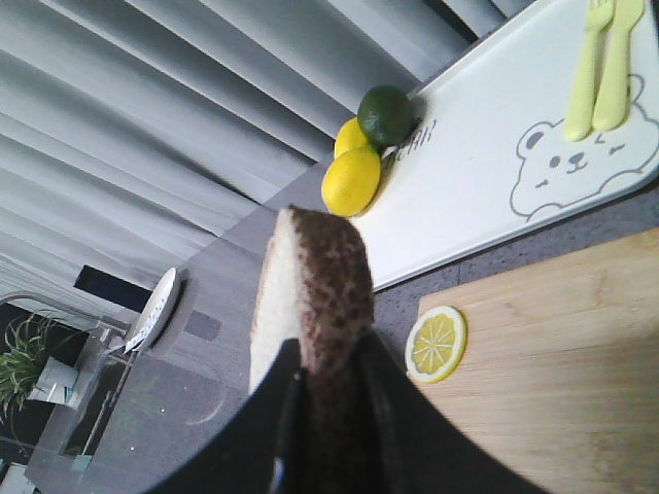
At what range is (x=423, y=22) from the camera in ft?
1.959

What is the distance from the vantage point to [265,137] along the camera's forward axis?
869 millimetres

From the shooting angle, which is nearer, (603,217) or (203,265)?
(603,217)

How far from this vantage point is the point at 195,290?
1116mm

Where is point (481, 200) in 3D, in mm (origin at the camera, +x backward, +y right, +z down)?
(-435, 133, -30)

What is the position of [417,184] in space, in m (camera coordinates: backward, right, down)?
(-0.538, 0.097, -0.053)

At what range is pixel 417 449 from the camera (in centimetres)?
6.9

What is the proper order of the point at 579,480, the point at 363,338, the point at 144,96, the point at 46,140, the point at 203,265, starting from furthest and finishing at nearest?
the point at 203,265 → the point at 46,140 → the point at 144,96 → the point at 579,480 → the point at 363,338

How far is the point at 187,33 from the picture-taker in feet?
2.287

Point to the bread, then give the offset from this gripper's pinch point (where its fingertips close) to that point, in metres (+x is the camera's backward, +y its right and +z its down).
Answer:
(309, 300), offset (0.014, -0.006, -0.019)

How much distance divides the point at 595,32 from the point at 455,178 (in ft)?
0.528

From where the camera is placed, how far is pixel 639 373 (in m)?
0.249

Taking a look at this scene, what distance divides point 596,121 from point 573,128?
2.0 cm

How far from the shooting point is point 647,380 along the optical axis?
0.803 ft

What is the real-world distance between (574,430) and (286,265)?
0.221 m

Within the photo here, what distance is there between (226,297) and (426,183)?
1.632 feet

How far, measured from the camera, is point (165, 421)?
2.776 feet

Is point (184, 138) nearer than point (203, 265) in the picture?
Yes
